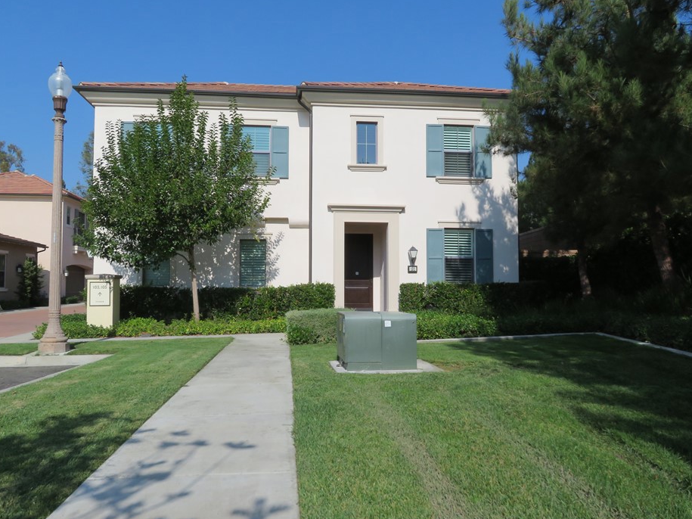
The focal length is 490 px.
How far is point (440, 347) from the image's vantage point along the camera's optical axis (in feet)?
31.8

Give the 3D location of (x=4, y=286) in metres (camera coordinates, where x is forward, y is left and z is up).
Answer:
(24.19, 16.85, -1.32)

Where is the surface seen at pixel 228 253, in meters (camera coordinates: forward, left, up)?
(14.48, 3.47, 0.19)

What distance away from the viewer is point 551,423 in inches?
181

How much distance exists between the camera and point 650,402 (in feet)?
16.9

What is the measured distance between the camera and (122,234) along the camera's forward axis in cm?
1216

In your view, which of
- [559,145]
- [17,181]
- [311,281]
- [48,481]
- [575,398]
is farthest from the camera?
[17,181]

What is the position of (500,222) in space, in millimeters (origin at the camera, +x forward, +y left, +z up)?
(14981, -4683, 1139)

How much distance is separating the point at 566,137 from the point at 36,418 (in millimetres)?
8885

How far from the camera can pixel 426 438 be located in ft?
14.0

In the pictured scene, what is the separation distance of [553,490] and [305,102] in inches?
513

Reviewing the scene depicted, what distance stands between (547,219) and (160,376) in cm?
1011

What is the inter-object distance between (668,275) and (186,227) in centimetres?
1090

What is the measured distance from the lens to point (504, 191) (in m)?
15.0

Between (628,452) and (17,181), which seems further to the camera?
(17,181)

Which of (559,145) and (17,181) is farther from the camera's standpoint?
(17,181)

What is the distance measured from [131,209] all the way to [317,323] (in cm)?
515

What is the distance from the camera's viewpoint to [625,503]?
9.94ft

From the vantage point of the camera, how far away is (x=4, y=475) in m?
3.58

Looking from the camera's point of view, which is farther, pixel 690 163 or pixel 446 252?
pixel 446 252

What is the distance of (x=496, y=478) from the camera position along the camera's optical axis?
343cm

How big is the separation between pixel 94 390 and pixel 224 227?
6.69 meters

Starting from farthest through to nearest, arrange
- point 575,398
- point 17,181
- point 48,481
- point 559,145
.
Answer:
point 17,181 > point 559,145 > point 575,398 > point 48,481
